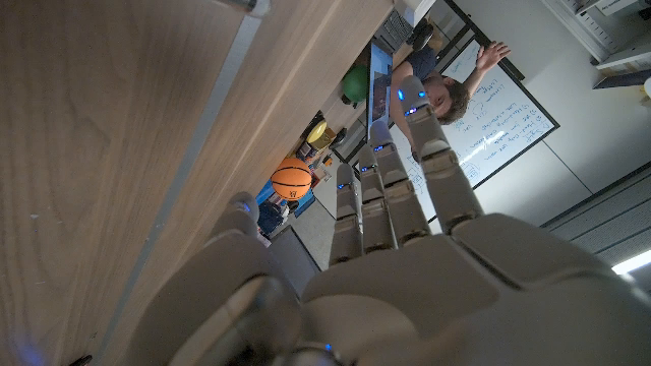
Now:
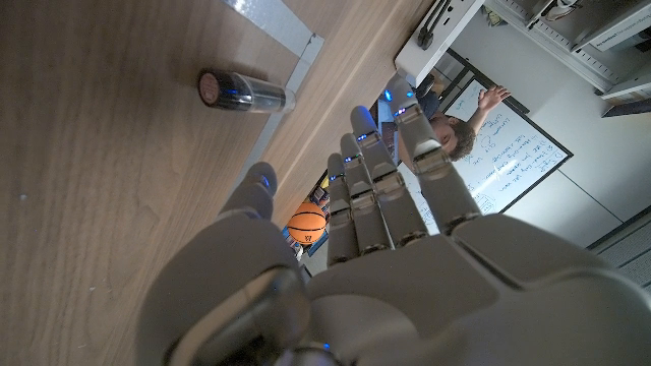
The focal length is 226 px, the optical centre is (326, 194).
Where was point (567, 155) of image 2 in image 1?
[553, 125]
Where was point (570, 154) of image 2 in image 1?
[556, 125]
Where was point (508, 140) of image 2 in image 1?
[499, 108]
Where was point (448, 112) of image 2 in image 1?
[444, 73]
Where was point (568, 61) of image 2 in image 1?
[570, 24]
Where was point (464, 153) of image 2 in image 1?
[457, 116]
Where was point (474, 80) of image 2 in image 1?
[474, 40]
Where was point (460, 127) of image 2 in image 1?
[455, 88]
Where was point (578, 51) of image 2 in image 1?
[582, 14]
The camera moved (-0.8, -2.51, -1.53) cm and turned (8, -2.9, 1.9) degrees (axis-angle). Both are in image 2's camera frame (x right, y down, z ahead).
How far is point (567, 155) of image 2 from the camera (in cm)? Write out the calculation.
Same point in image 1: (553, 125)
Lens distortion: small
With the camera's turn undone = (553, 125) rotated by (-8, 2.9, -1.9) degrees = (566, 148)
Shift in y = 148 - 155 = -7 px, too small to triangulate
Depth by eye ~ 149.6 cm
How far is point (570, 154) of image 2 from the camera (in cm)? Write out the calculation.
Same point in image 1: (556, 125)
Lens distortion: small
With the camera's turn undone = (556, 125) rotated by (-8, 2.9, -1.9) degrees = (570, 148)
Shift in y = 148 - 154 = -6 px, too small to triangulate
Depth by eye ~ 148.9 cm
